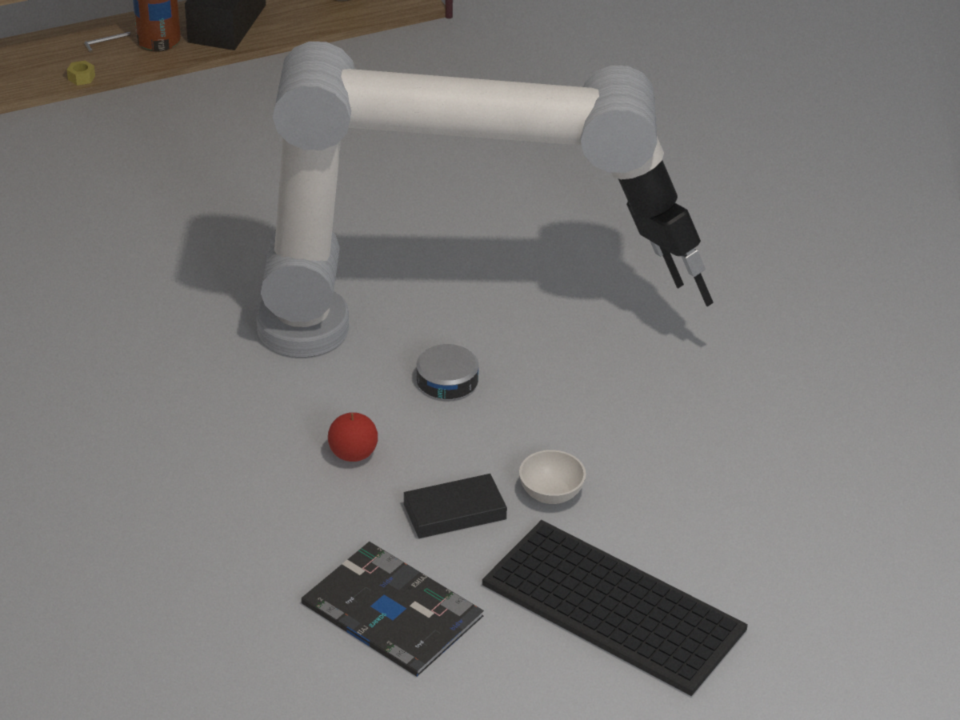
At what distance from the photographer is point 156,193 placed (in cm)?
320.7

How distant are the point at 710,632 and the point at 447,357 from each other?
1.895 ft

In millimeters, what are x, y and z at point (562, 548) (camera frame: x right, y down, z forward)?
(102, 235, 2623)

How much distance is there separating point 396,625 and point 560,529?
26.0cm

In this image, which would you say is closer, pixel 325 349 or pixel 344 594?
pixel 344 594

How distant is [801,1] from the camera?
12.075ft

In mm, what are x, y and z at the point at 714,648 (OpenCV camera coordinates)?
(279, 343, 2501)

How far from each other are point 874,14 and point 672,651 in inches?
61.41

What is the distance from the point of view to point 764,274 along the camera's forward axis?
308.5 centimetres

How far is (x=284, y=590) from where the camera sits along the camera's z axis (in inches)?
101.64

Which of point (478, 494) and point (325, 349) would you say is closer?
point (478, 494)

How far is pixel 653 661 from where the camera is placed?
2487mm

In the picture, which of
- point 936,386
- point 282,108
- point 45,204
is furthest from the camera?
point 45,204

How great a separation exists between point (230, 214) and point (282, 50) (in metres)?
0.46

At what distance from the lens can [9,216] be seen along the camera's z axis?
3.15 meters

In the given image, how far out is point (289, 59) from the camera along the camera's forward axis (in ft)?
8.92

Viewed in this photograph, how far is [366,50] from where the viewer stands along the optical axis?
353.0cm
